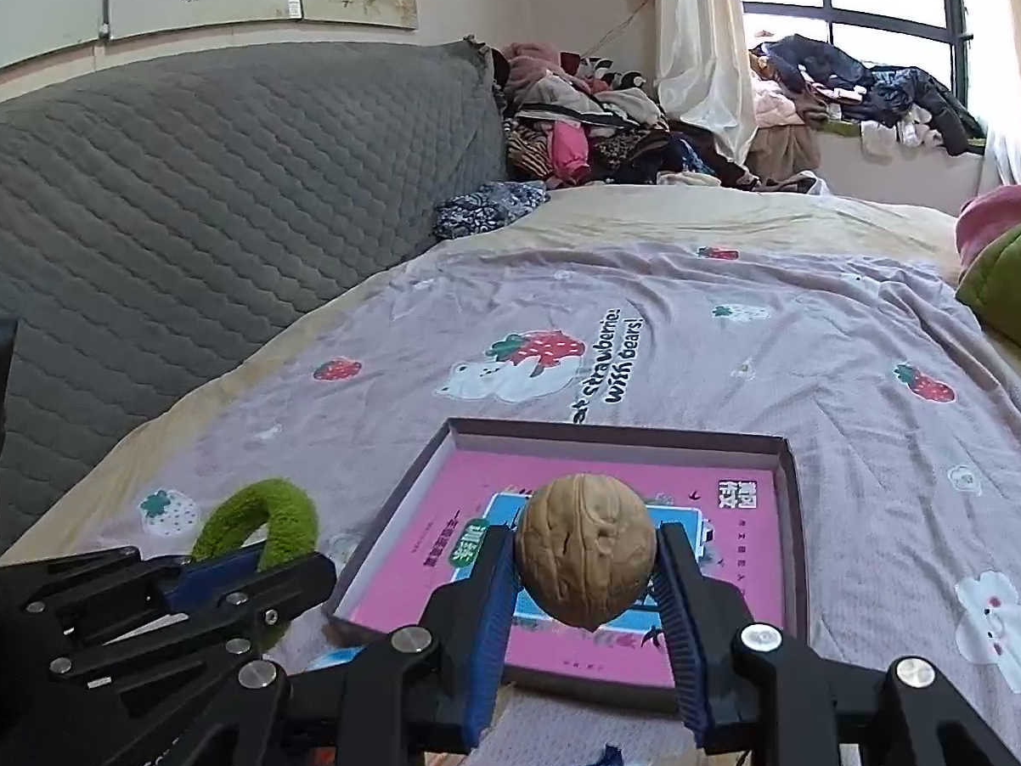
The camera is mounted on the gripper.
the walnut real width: 3.1 centimeters
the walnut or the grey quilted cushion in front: The walnut
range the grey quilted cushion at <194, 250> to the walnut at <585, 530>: 88.0 centimeters
